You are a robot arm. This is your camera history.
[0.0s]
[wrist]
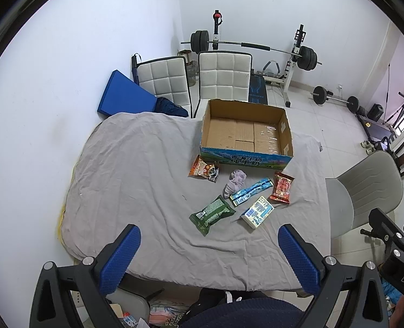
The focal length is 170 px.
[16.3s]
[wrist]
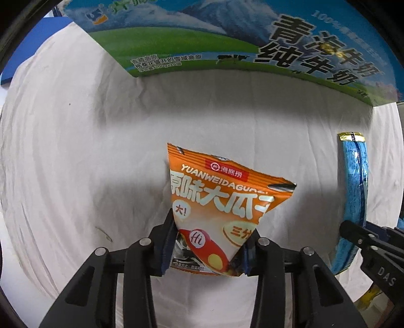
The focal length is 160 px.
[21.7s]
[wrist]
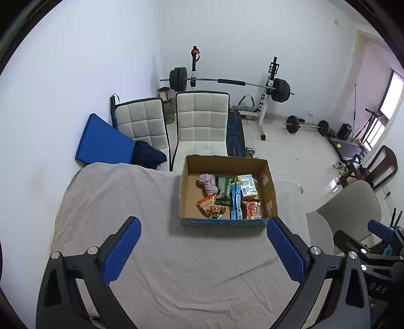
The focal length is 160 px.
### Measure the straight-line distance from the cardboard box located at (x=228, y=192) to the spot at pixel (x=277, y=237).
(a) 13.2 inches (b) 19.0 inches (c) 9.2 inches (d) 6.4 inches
b

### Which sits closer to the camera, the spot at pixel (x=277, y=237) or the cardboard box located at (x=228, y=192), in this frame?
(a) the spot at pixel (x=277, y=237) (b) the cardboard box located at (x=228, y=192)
a

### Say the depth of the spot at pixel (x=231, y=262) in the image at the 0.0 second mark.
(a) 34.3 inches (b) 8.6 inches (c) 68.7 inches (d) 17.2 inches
d

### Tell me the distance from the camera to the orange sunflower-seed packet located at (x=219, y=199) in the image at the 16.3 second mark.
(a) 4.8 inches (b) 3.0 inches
b

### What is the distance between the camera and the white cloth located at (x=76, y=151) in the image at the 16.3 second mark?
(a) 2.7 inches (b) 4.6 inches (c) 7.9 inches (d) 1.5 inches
b

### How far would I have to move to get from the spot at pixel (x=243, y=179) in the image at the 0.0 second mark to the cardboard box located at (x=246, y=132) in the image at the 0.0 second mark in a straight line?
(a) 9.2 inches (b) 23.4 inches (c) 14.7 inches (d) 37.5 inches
a

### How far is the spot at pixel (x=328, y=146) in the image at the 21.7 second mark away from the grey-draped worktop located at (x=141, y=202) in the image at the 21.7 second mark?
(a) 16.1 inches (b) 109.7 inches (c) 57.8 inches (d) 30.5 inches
b

